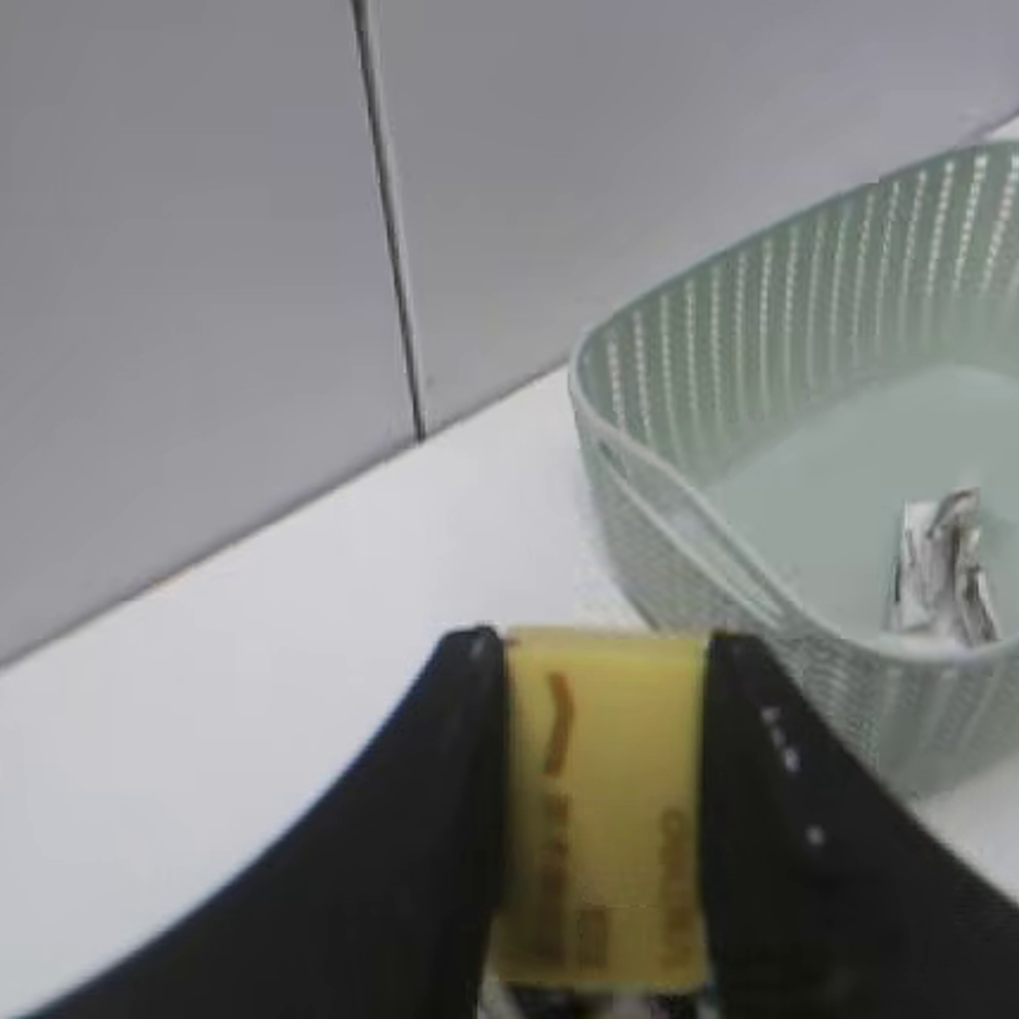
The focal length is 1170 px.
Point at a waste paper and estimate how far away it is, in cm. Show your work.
Pixel: (941, 568)
Edge pixels: (894, 579), (981, 566)
Size in pixels = √((981 - 894)² + (579 - 566)²) = 88 px
True size ≈ 2.5 cm
Distance from the camera = focal length × true size / size in pixels = 1170 × 2.5 / 88 = 33.2 cm
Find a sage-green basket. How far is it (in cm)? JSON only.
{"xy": [768, 390], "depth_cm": 39.4}
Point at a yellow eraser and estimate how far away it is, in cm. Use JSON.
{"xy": [599, 827], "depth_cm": 10.8}
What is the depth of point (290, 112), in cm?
31.6
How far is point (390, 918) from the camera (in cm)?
7.0
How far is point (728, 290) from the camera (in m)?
0.357
